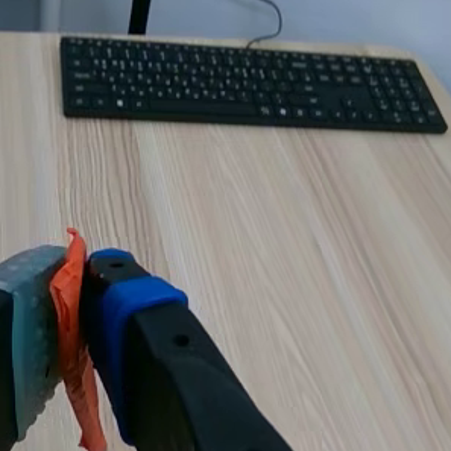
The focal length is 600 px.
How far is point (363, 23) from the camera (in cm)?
74.3
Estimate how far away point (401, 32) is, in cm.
72.5
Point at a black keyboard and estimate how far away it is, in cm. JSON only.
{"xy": [249, 84], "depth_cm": 62.2}
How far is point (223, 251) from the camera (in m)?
0.496
